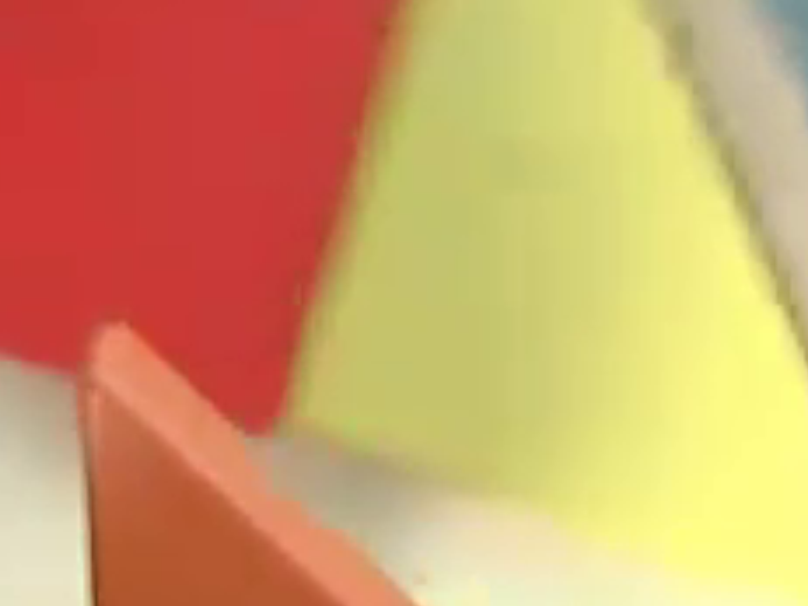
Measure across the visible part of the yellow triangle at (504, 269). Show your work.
Actual size ≈ 4.6 cm
Endpoints: (303, 356), (730, 172)
Apparent size = √((730 - 303)² + (356 - 172)²) = 465 px
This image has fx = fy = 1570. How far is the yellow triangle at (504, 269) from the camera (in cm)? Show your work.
Depth = focal length × actual size / apparent size = 1570 × 4.6 / 465 = 15.5 cm
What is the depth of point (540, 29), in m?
0.150
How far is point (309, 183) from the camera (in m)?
0.146
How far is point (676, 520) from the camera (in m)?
0.157
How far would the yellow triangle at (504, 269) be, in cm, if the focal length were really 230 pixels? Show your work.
Depth = focal length × actual size / apparent size = 230 × 4.6 / 465 = 2.3 cm
